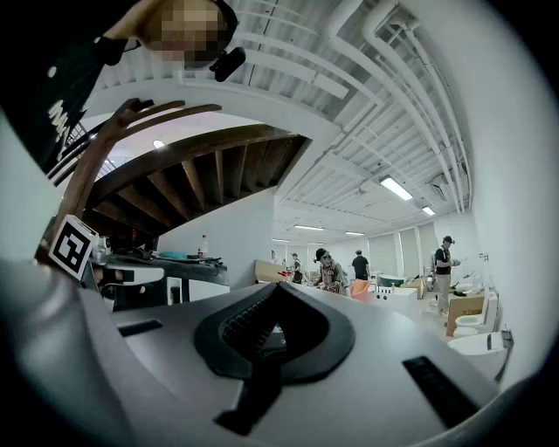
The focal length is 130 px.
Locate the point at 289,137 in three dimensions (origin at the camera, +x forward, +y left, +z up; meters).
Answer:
(1.289, -0.076, 0.893)

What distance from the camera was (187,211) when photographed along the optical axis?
158.0 cm

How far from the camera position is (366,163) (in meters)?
1.842

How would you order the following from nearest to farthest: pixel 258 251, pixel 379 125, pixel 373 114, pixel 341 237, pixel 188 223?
pixel 373 114
pixel 379 125
pixel 188 223
pixel 258 251
pixel 341 237

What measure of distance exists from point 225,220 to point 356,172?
7.206 ft

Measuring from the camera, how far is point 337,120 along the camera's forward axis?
41.33 inches

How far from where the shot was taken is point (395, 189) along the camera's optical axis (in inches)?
71.28

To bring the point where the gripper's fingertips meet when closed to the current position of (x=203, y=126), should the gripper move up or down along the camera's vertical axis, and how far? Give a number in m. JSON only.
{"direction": "up", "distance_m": 0.818}

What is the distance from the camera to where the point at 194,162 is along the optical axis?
3.350 feet

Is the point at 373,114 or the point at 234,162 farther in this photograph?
the point at 234,162

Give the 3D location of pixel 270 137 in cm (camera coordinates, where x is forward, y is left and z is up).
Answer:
(106.7, 11.0, 74.1)

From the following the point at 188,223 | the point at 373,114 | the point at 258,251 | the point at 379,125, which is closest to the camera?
the point at 373,114

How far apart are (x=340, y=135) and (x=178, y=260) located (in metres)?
1.826

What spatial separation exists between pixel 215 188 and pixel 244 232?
2.797 ft

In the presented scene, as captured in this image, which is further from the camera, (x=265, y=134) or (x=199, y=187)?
(x=199, y=187)

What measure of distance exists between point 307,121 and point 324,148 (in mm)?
424

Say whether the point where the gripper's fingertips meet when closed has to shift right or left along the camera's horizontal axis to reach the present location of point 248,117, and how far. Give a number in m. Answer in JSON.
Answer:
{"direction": "left", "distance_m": 0.307}

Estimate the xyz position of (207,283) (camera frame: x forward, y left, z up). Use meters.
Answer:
(0.614, 0.409, -0.349)

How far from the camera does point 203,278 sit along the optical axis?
626mm

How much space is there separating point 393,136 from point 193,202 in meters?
2.744

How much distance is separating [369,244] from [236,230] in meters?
5.260

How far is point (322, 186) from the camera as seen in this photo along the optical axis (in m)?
2.608

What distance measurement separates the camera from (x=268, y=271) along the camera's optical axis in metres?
1.964

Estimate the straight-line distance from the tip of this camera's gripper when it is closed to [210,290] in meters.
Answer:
0.720

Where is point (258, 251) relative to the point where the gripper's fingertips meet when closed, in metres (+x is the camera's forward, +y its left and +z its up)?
(1.981, 0.379, -0.481)

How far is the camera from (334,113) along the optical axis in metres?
1.020

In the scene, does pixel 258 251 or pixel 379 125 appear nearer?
pixel 379 125
